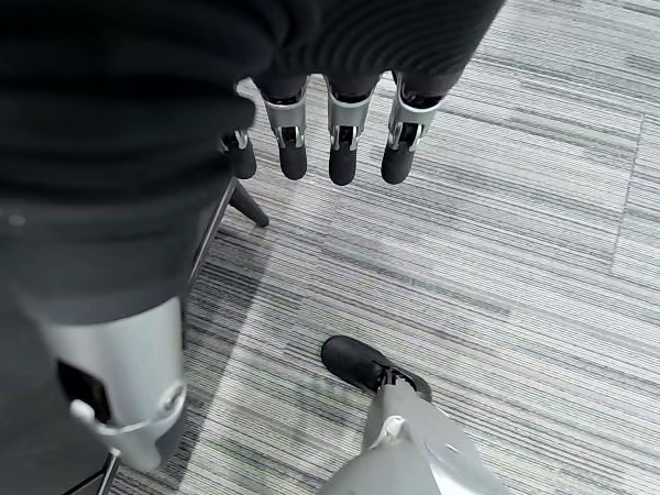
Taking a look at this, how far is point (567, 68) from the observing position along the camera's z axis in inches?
26.26

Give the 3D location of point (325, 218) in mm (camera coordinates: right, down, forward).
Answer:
(-9, -54, 646)

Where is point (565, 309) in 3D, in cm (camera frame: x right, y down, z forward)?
(38.1, 10.1, 57.5)

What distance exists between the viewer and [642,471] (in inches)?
20.34

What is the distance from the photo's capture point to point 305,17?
64 millimetres

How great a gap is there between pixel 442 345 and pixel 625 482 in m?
0.321

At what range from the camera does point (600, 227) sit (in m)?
0.600

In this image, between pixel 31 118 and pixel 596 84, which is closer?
pixel 31 118

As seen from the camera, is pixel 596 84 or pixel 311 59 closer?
pixel 311 59

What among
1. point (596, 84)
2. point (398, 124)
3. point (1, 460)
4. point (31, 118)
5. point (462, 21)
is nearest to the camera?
point (31, 118)

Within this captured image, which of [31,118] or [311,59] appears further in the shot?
[311,59]

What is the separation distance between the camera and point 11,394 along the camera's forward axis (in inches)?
8.77

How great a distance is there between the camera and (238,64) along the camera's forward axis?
0.200 feet

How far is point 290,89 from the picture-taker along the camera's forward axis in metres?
0.112

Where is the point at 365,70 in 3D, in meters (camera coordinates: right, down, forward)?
(0.008, -0.039, 0.078)

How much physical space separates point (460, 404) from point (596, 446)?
20.3 cm

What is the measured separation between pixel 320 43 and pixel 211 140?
0.029 metres

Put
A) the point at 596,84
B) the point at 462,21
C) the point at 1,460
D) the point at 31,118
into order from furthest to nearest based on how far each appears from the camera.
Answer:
the point at 596,84 → the point at 1,460 → the point at 462,21 → the point at 31,118

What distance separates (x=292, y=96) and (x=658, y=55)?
2.840 ft

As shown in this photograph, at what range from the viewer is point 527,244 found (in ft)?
1.979

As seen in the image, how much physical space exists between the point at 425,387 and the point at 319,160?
44.4 cm

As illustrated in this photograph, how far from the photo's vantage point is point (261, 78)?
0.094 m

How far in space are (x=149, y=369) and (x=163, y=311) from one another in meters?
0.015
